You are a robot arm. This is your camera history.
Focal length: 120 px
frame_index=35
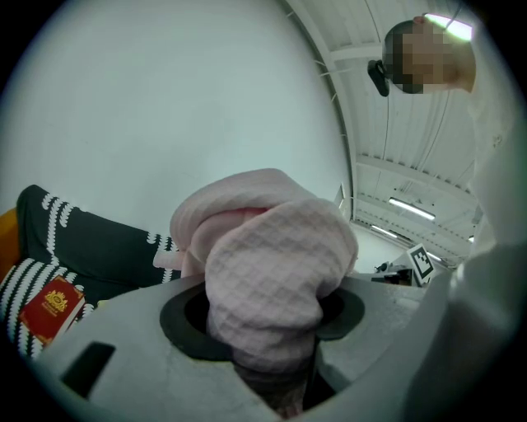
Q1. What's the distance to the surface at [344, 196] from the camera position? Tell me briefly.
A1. Depth: 3.54 m.

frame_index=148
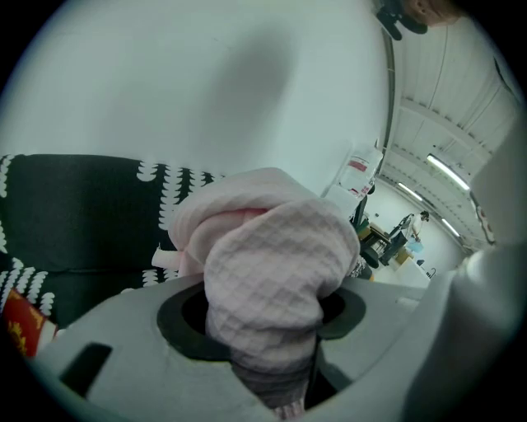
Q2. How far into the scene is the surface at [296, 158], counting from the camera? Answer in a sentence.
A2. That's 0.61 m.

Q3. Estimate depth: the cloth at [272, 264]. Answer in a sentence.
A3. That's 0.06 m.

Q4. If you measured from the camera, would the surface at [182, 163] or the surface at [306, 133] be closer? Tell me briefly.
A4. Closer: the surface at [182, 163]

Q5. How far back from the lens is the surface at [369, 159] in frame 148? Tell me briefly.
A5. Roughly 0.87 m from the viewpoint.

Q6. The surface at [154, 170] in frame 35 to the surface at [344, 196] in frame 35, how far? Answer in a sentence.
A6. My estimate is 4.34 m.

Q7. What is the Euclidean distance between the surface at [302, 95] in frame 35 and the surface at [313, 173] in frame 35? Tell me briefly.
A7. Roughly 0.89 m in a straight line.

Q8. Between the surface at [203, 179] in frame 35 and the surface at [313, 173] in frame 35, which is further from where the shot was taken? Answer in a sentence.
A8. It would be the surface at [313, 173] in frame 35.

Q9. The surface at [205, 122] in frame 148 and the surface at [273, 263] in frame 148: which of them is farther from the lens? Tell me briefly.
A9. The surface at [205, 122] in frame 148, by depth.

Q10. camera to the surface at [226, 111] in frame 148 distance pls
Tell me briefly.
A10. Looks like 0.30 m.

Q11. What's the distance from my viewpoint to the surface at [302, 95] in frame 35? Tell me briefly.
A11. 0.91 m from the camera.

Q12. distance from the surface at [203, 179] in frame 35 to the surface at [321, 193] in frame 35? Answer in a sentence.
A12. That's roughly 1.73 m.

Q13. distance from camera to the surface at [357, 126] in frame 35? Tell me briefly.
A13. 1.53 m.

